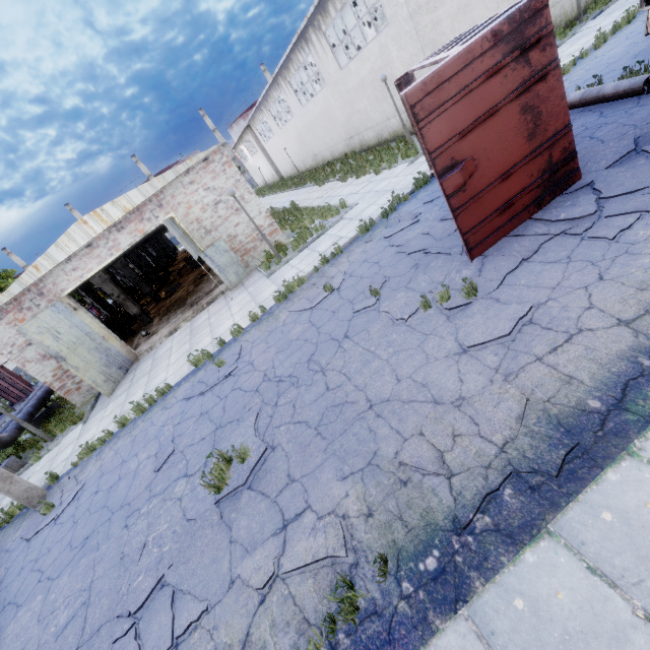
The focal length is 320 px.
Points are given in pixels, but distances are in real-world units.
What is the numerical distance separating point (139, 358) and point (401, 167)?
14884 mm

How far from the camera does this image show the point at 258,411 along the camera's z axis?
6559 mm

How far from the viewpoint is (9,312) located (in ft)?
43.1

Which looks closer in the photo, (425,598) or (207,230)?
(425,598)

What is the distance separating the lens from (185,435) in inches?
296

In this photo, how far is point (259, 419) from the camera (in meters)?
6.33

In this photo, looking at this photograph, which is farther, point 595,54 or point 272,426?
point 595,54

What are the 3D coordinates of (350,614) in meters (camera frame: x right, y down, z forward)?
(0.24, 2.74, 3.07)

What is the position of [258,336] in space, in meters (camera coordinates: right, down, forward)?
(-1.93, 0.34, 9.42)

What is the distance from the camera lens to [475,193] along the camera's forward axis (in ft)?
18.7

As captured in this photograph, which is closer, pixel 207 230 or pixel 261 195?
pixel 207 230

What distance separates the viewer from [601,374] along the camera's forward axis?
11.4ft

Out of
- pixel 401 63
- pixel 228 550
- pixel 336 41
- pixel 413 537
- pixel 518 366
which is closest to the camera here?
pixel 413 537

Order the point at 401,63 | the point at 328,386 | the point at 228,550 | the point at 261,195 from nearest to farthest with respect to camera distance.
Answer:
the point at 228,550
the point at 328,386
the point at 401,63
the point at 261,195

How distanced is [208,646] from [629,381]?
210 inches

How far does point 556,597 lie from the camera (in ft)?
8.10

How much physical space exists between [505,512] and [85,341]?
15.5m

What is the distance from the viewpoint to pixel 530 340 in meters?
4.26

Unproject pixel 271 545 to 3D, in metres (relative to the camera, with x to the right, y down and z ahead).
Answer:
(-0.68, 2.81, 4.14)

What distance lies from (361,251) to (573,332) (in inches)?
261

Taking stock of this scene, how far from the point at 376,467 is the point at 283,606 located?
5.79 ft

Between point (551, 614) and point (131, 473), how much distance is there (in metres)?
8.19

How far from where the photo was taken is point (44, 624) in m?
5.44
